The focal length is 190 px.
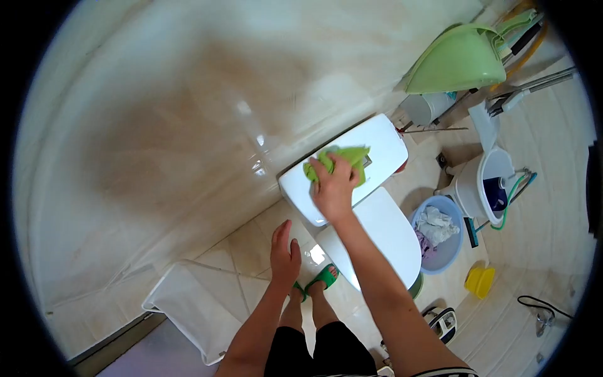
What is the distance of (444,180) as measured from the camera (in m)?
1.250

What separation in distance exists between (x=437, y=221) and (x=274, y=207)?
1010 millimetres

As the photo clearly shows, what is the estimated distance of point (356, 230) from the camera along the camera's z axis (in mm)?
374

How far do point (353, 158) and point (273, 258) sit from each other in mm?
283

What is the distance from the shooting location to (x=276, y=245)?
1.332 feet

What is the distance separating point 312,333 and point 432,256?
3.069 feet

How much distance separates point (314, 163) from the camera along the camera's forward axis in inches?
16.38

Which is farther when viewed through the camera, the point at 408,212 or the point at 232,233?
the point at 408,212

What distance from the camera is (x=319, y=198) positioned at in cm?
39.8

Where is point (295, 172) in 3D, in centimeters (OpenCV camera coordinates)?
(-2.8, -4.0, 44.0)

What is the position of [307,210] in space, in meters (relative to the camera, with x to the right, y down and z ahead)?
(0.001, 0.047, 0.440)

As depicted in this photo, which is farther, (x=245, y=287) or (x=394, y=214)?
(x=245, y=287)

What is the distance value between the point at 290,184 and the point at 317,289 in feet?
2.749

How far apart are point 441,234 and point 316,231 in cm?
88.1

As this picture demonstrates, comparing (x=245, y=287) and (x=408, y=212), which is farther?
(x=408, y=212)

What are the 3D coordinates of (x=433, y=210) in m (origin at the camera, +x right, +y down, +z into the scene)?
(0.852, 0.140, 1.098)

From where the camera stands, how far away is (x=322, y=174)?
1.305 feet

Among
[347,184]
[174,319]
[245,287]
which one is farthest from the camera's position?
[245,287]

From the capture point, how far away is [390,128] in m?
0.477

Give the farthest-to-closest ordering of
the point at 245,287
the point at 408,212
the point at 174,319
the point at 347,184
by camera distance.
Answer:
the point at 408,212
the point at 245,287
the point at 174,319
the point at 347,184

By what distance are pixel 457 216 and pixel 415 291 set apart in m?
0.626

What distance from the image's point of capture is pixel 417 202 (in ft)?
3.861

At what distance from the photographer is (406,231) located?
2.238 ft
